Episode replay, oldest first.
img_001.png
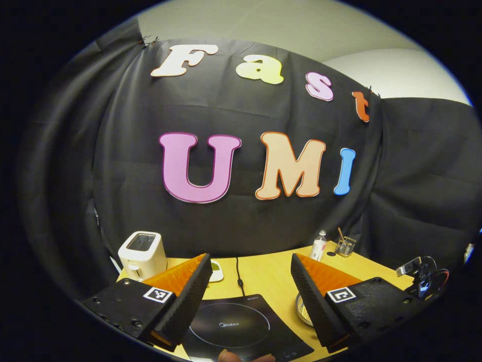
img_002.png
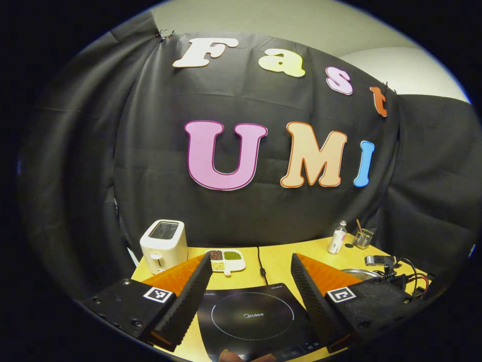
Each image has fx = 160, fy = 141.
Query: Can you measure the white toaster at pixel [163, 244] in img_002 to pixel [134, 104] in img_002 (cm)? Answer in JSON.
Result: {"answer_cm": 63}
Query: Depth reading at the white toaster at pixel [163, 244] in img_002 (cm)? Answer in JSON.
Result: {"answer_cm": 39}
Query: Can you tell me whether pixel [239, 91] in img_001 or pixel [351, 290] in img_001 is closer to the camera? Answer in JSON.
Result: {"answer": "pixel [351, 290] in img_001"}
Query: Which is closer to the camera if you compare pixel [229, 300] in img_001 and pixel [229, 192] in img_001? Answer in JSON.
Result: {"answer": "pixel [229, 300] in img_001"}
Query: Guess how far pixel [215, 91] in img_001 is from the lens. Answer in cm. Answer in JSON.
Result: {"answer_cm": 54}
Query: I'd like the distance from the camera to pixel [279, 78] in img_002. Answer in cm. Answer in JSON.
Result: {"answer_cm": 54}
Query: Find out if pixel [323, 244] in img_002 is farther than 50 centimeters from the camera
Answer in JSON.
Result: {"answer": true}
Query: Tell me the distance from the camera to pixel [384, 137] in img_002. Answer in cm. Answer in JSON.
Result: {"answer_cm": 66}
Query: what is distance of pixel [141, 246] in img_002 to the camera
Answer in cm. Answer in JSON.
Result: {"answer_cm": 37}
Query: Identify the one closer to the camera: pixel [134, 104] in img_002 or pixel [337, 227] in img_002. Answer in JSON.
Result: {"answer": "pixel [134, 104] in img_002"}
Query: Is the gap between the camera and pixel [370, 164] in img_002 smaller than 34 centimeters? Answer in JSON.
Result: {"answer": false}
